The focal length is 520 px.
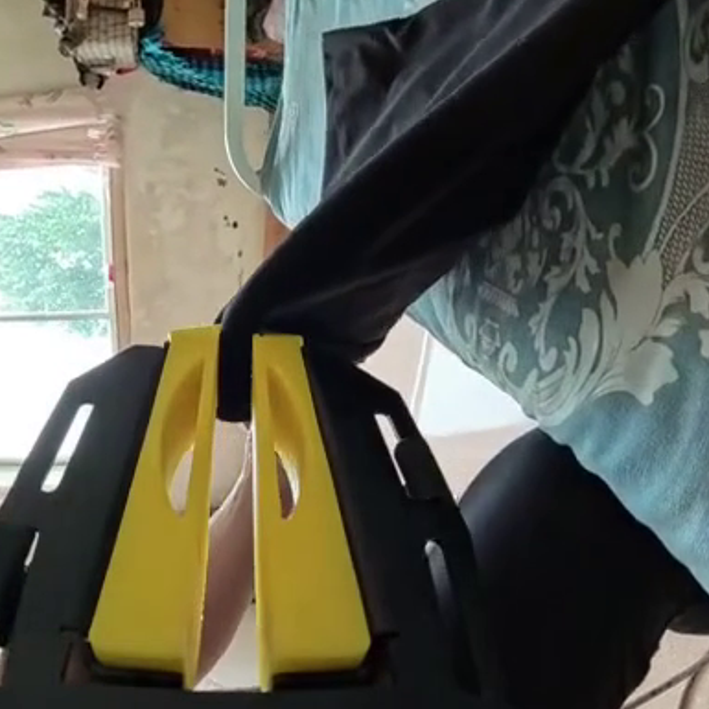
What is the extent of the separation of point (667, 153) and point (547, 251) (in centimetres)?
7.6

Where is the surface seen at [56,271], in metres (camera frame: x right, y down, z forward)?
(-1.716, -0.494, 2.634)

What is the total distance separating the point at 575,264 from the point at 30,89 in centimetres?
277.2

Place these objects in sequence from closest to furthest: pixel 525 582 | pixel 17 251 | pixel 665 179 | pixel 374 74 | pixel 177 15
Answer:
pixel 665 179
pixel 525 582
pixel 374 74
pixel 177 15
pixel 17 251

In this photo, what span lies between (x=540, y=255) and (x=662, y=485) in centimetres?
11.9

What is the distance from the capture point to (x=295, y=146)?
26.99 inches

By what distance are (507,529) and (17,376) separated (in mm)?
3431

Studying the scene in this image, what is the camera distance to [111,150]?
2265mm

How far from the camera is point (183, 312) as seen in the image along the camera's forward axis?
285.9cm

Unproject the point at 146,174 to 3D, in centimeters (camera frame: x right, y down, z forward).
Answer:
(-105.5, -95.8, 244.7)

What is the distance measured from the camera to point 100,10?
1.443m

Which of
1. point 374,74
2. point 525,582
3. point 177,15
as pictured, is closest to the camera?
point 525,582

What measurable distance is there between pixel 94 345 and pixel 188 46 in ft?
6.296

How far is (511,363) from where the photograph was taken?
0.265m

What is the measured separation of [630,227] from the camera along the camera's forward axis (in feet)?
0.661

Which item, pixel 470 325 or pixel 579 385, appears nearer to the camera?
pixel 579 385

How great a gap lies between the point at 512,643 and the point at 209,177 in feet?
8.867

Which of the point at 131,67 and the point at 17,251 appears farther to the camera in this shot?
the point at 17,251

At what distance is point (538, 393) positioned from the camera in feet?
0.817

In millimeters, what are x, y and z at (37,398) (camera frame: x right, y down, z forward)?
(-2073, 304, 2964)

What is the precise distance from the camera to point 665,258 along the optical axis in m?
0.186

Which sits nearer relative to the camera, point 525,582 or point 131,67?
point 525,582

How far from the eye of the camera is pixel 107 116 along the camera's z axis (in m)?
2.180
